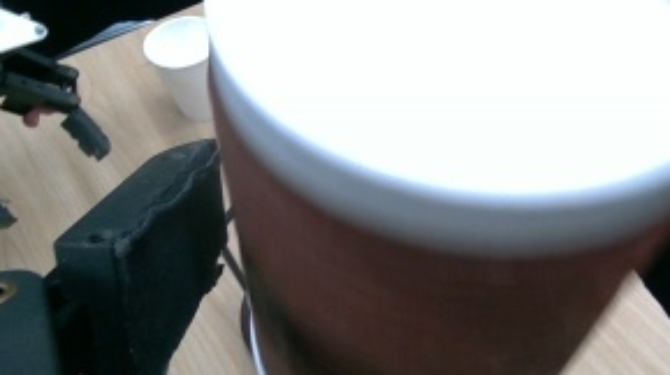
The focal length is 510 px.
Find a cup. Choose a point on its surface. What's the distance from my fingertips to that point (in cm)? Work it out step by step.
Where the fingertips would meet: pixel (418, 167), depth ≈ 11.2 cm
Cup: pixel (177, 40), depth ≈ 50.9 cm
Forward = object depth − fingertip depth = 50.9 − 11.2 = 39.7 cm
Right of the fingertips ≈ -21.3 cm
Down from the fingertips ≈ -10.6 cm
Total distance = √(forward² + right² + down²) = √(39.7² + (-21.3)² + (-10.6)²) = 46.3 cm
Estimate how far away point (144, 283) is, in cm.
6.7
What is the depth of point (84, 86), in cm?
57.2
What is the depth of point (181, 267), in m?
0.075
